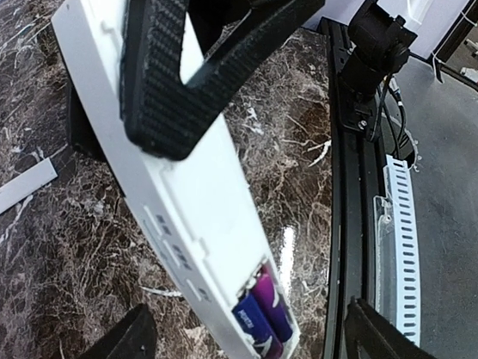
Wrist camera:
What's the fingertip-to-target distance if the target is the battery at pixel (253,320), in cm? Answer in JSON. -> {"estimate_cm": 0.2}
